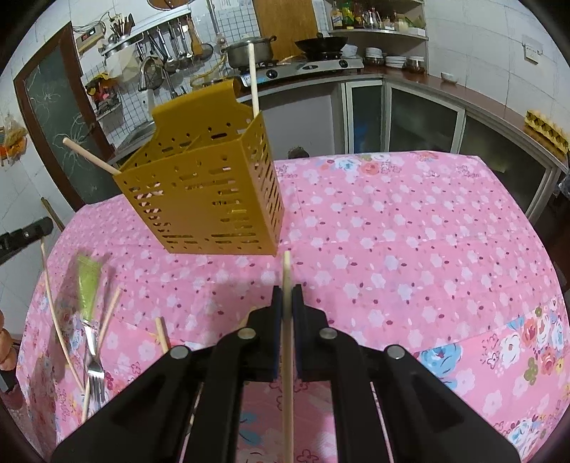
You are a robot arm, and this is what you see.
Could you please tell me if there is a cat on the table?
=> No, there isn't.
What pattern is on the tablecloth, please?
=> Small flowers
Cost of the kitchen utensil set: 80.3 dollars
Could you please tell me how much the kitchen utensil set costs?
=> The kitchen utensil set costs 80.3 dollars.
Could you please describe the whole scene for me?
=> A table covered with a pink floral cloth holds a mustard-yellow container and several long, thin sticks and utensils, with black gripper fingers reaching in from the bottom edge. Behind it is a kitchen area with a counter, pans and utensils hanging on a tiled wall.
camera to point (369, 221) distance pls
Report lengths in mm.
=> around 236 mm
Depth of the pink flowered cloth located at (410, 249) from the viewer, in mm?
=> around 201 mm
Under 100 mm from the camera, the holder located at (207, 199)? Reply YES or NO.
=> NO
